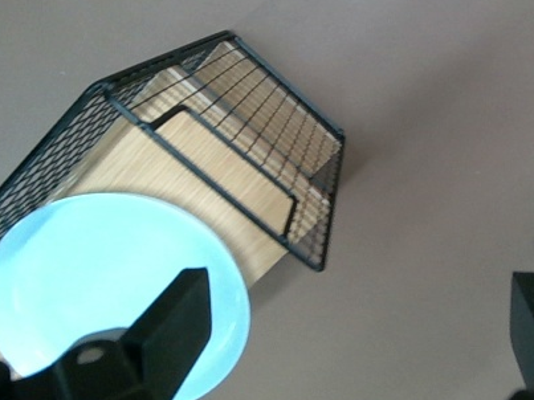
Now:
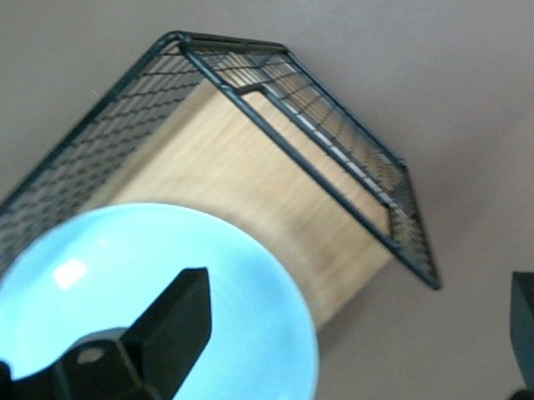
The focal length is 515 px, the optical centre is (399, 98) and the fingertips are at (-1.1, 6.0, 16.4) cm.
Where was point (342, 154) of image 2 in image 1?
[262, 151]
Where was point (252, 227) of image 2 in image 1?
[194, 207]
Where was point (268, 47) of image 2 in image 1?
[209, 42]
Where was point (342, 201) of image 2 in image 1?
[242, 211]
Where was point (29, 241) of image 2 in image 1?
[8, 228]
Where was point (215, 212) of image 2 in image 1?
[161, 196]
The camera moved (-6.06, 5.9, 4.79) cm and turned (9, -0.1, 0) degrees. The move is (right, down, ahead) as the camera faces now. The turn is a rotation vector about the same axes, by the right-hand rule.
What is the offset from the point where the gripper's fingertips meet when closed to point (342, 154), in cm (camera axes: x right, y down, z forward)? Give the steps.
In image 1: (262, 151)
Lens distortion: small
With the camera's turn undone = (262, 151) rotated by (-9, 0.1, 0) degrees = (259, 235)
Shift in x = 259 - 342 = -83 px
Pixels from centre = 259 - 399 = -140 px
Depth = (focal length · move right - pixels from centre · move ahead) / shift = (515 · (-6.06) - (-140) · 4.79) / (-83) = (-3120.9 - (-670.6)) / (-83) = -2450.3 / (-83) = 29.5 cm
Right of the camera = (x - centre x) · depth / focal length = (342 - 399) · 29.5 / 515 = -3.3 cm
Down from the camera = (y - centre y) · depth / focal length = (154 - 98) · 29.5 / 515 = 3.2 cm
Offset = (right, down, depth) - fingertips = (-3.3, 3.2, 29.5) - (-1.1, 6.0, 16.4) = (-2.2, -2.8, 13.1) cm
Between the fingers? no
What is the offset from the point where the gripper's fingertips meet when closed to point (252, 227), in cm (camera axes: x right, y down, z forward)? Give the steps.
In image 1: (194, 207)
Lens distortion: small
With the camera's turn undone = (194, 207) rotated by (-9, 0.1, 0) degrees = (185, 295)
Shift in y = 295 - 227 = 68 px
Pixels from centre = 295 - 98 = 197 px
Depth = (focal length · move down - pixels from centre · move ahead) / shift = (515 · 5.9 - 197 · 4.79) / 68 = (3038.5 - 943.63) / 68 = 2094.87 / 68 = 30.8 cm
Right of the camera = (x - centre x) · depth / focal length = (252 - 399) · 30.8 / 515 = -8.8 cm
Down from the camera = (y - centre y) · depth / focal length = (227 - 98) · 30.8 / 515 = 7.7 cm
Offset = (right, down, depth) - fingertips = (-8.8, 7.7, 30.8) - (-1.1, 6.0, 16.4) = (-7.7, 1.7, 14.4) cm
Between the fingers? no
